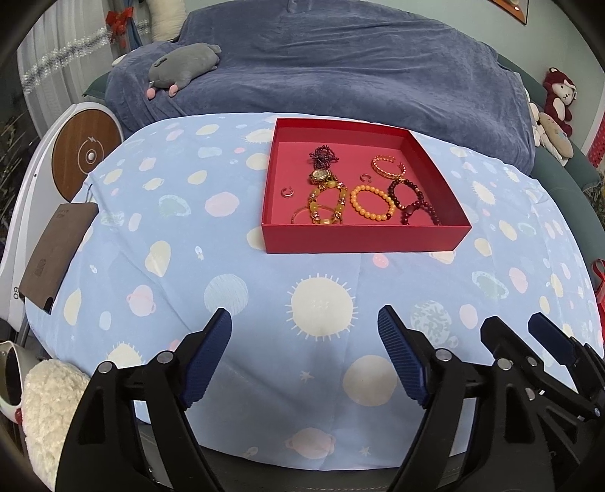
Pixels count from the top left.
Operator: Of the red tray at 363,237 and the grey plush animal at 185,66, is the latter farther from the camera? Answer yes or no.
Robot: yes
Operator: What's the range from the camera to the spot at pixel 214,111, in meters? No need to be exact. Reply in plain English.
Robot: The estimated depth of the spot at pixel 214,111 from the camera is 0.80 meters.
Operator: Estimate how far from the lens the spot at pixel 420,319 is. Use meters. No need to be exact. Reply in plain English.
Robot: The spot at pixel 420,319 sits 0.21 meters from the camera.
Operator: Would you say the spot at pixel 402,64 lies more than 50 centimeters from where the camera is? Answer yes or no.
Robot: yes
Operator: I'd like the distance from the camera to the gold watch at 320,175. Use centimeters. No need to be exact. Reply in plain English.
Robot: The gold watch at 320,175 is at a depth of 31 centimeters.
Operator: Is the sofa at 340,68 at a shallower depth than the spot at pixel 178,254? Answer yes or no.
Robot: no
